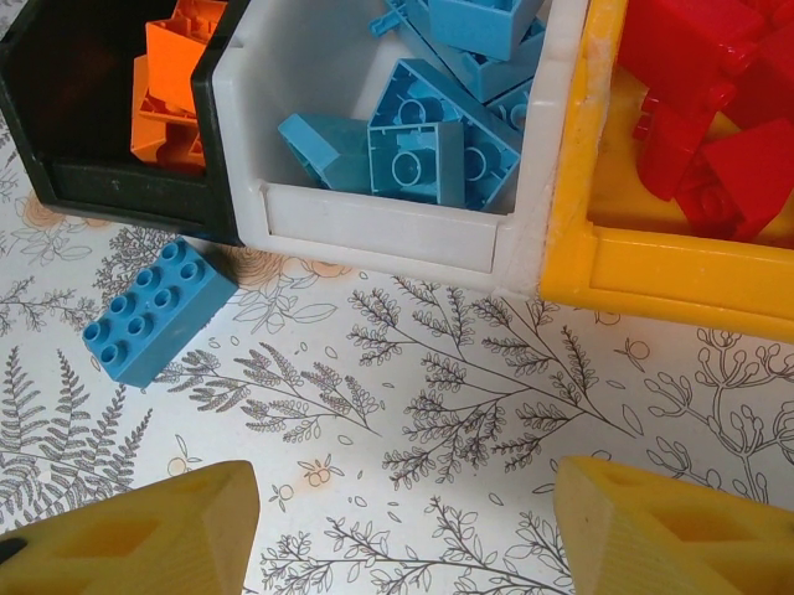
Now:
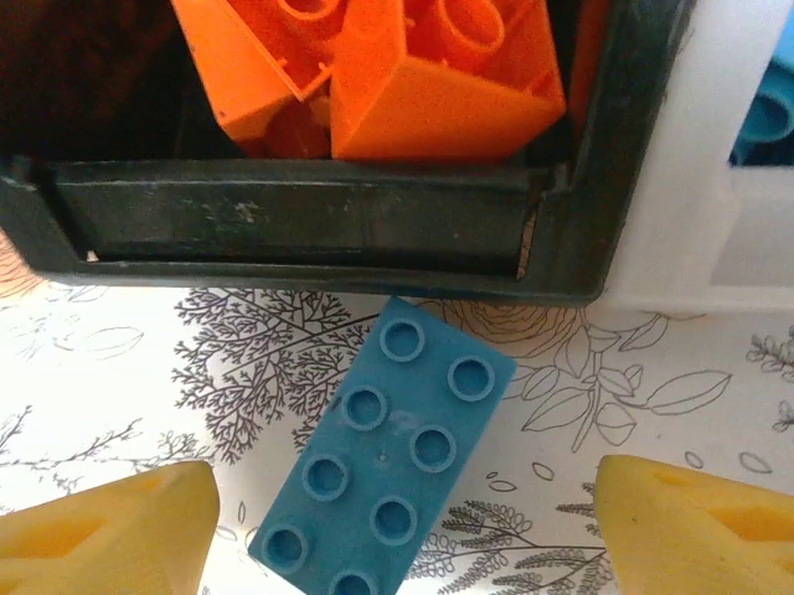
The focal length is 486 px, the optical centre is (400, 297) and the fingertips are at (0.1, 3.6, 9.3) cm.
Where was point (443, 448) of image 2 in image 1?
[166, 298]
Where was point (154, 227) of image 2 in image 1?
[85, 188]
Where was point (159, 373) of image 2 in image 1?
[91, 270]
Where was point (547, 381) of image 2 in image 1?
[253, 297]
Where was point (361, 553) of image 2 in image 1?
[118, 337]
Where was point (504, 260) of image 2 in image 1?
[202, 217]
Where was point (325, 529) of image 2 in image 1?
[110, 326]
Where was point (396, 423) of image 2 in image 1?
[155, 286]
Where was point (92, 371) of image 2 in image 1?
[64, 265]
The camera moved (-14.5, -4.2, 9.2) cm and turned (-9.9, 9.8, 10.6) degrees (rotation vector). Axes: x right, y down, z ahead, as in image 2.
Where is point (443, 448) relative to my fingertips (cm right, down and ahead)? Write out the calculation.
In image 1: (166, 298)
Lens distortion: small
Corrected for the turn = (166, 298) rotated by (9.9, -9.8, -10.6) degrees = (48, 266)
Parallax in x = 48 − 443 = -395 px
Pixels from centre = 48 − 400 = -352 px
Depth = (focal length × move right − pixels from centre × move ahead) / parallax = (486 × (-14.5) − (-352) × 9.2) / (-395) = (-7047 − (-3238.4)) / (-395) = -3808.6 / (-395) = 9.6 cm
Right of the camera = (x − centre x) × depth / focal length = (443 − 400) × 9.6 / 486 = 0.8 cm
Down from the camera = (y − centre y) × depth / focal length = (448 − 297) × 9.6 / 486 = 3.0 cm
From the fingertips = (right, down, depth) − fingertips = (0.8, 3.0, 9.6) − (0.1, 3.6, 9.3) = (0.7, -0.6, 0.3) cm
Would closing now pinch that exact spot? maybe
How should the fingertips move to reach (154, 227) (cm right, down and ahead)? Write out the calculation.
In image 1: (85, 188)
Lens distortion: small
Corrected for the turn = (85, 188) rotated by (9.9, -9.8, -10.6) degrees = (-97, 154)
Parallax in x = -97 − 154 = -251 px
Pixels from centre = -97 − 400 = -497 px
Depth = (focal length × move right − pixels from centre × move ahead) / parallax = (486 × (-14.5) − (-497) × 9.2) / (-251) = (-7047 − (-4572.4)) / (-251) = -2474.6 / (-251) = 9.9 cm
Right of the camera = (x − centre x) × depth / focal length = (154 − 400) × 9.9 / 486 = -5.0 cm
Down from the camera = (y − centre y) × depth / focal length = (227 − 297) × 9.9 / 486 = -1.4 cm
From the fingertips = (right, down, depth) − fingertips = (-5.0, -1.4, 9.9) − (0.1, 3.6, 9.3) = (-5.1, -5.0, 0.6) cm
Would closing now pinch that exact spot? no
